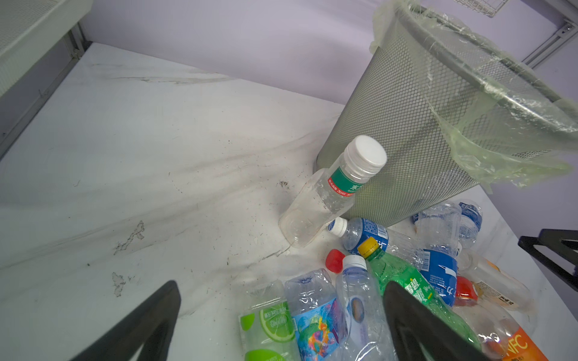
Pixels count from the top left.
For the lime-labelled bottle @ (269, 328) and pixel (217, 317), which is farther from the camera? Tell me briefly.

Looks like pixel (217, 317).

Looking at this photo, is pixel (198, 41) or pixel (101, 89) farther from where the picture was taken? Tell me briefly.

Pixel (198, 41) is further away.

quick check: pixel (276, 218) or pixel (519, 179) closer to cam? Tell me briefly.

Pixel (519, 179) is nearer.

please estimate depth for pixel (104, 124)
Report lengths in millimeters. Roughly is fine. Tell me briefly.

Roughly 350 mm.

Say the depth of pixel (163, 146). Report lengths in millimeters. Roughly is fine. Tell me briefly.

Roughly 364 mm from the viewpoint.

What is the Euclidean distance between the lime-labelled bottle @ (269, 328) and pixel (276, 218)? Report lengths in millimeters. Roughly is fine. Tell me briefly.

About 162 mm apart.

